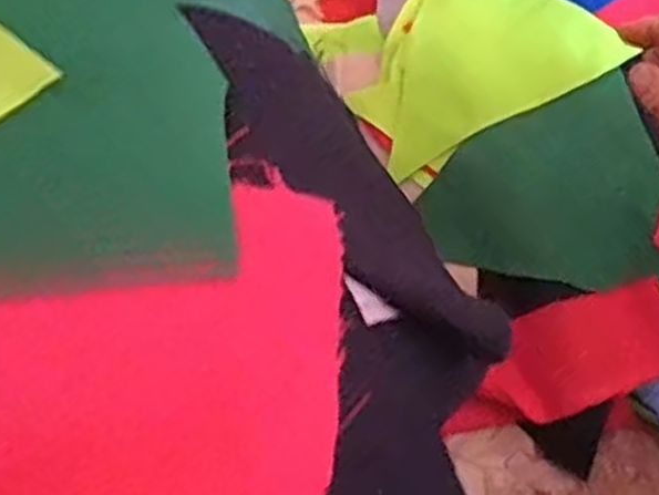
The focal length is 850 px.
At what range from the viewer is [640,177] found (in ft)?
1.695

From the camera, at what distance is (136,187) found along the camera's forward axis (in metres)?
0.243

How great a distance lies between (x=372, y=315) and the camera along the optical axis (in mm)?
262

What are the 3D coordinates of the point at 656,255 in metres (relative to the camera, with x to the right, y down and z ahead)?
(0.205, 0.005, 0.506)

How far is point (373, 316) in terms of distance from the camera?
0.262 metres

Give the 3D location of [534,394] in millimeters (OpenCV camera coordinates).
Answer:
(125, 89, 502)

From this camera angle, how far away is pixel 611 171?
52.2 centimetres

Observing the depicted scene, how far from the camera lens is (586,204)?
1.716ft

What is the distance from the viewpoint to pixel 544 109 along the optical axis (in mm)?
537

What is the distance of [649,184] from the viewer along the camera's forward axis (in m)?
0.515

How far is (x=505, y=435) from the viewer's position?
51.2 cm

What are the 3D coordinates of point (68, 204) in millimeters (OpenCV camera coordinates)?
(-66, -12, 240)
